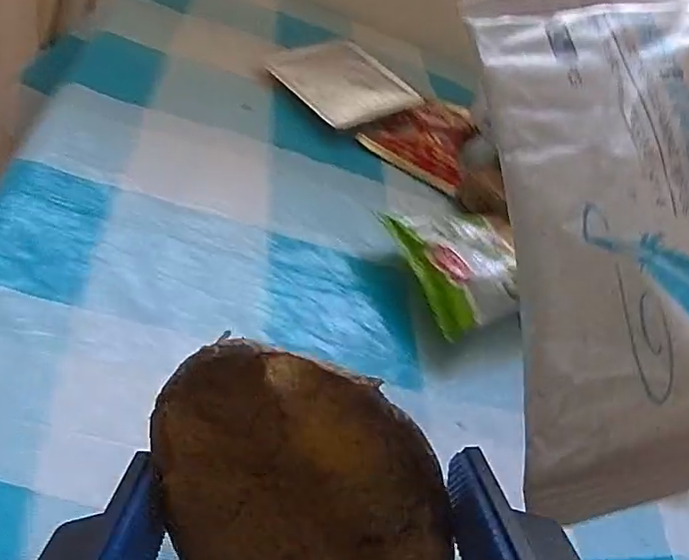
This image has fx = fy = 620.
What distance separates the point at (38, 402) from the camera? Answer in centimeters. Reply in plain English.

The depth is 13.7 cm.

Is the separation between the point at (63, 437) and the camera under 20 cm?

yes

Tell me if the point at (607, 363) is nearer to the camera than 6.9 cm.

no

